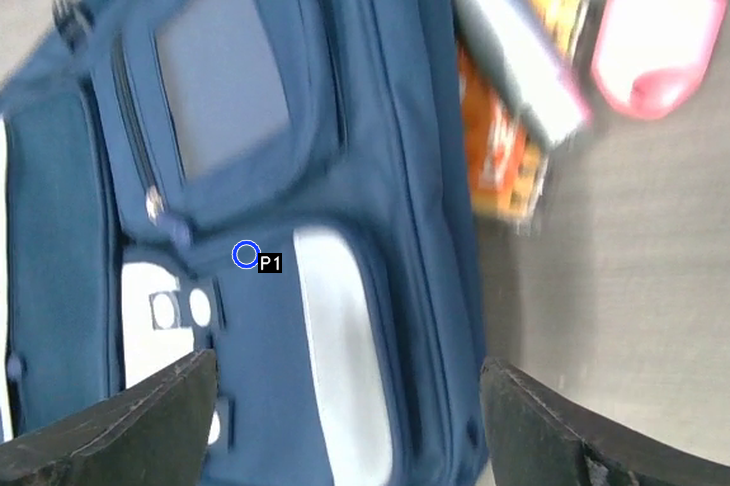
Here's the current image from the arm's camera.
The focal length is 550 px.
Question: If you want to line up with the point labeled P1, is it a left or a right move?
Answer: left

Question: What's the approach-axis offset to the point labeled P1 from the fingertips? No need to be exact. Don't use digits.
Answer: nine centimetres

